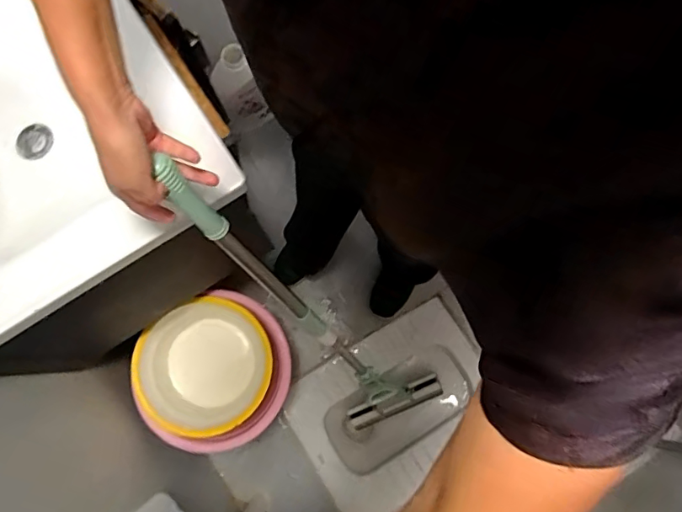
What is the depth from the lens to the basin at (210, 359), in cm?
112.9
